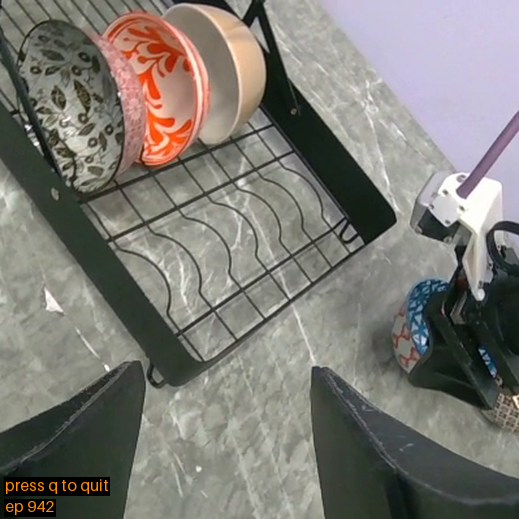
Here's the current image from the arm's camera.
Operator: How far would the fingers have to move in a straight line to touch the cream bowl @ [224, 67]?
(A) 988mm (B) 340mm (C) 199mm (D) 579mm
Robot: B
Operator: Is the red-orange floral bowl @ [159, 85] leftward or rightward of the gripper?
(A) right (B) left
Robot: B
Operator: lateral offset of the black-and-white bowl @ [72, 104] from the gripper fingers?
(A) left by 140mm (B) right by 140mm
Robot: A
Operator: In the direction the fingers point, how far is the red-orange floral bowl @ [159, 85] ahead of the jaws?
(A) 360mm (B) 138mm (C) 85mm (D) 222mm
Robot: A
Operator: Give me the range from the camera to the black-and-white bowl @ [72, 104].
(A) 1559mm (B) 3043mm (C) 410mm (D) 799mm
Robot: C
